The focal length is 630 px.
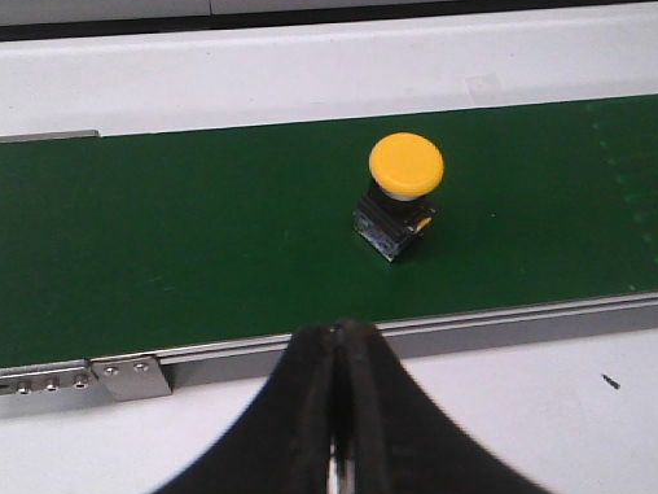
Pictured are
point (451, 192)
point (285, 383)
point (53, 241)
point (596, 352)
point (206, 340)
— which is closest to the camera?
point (285, 383)

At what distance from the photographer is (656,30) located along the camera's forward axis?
589 millimetres

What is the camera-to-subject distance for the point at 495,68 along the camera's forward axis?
55.3 centimetres

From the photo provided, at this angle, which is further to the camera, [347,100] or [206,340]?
[347,100]

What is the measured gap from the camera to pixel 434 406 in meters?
0.09

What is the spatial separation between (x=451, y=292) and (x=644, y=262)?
0.398 ft

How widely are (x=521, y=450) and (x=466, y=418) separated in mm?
37

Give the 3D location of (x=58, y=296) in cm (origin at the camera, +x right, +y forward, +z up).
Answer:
(-14.9, 35.5, -2.7)

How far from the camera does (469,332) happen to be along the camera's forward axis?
43.3cm

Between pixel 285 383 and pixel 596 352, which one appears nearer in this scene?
pixel 285 383

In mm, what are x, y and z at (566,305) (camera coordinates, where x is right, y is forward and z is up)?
(138, 371, -34)

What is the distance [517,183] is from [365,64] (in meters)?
0.20

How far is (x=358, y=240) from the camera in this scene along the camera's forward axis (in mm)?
382

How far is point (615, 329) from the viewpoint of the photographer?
1.442ft

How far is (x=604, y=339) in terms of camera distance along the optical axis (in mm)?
436

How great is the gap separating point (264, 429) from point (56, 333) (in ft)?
0.98

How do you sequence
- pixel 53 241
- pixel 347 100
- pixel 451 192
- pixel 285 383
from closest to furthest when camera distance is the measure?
pixel 285 383 → pixel 53 241 → pixel 451 192 → pixel 347 100

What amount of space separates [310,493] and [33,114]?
50.2cm

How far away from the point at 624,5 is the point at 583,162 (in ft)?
0.92

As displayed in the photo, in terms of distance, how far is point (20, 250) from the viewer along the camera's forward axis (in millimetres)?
367

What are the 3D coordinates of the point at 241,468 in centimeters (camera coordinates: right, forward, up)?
(-1.0, 7.2, -2.5)

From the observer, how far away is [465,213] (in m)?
0.40

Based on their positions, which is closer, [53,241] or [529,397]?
[53,241]
